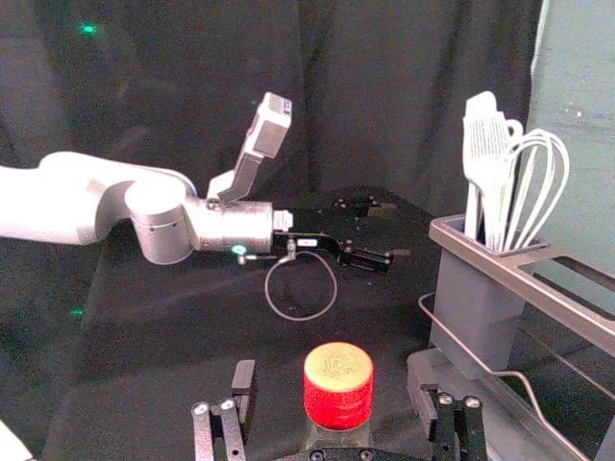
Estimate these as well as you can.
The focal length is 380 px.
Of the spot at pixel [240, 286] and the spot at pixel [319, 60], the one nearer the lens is the spot at pixel [240, 286].
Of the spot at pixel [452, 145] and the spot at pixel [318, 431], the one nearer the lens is the spot at pixel [318, 431].
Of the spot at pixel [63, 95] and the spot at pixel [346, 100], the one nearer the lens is the spot at pixel [63, 95].
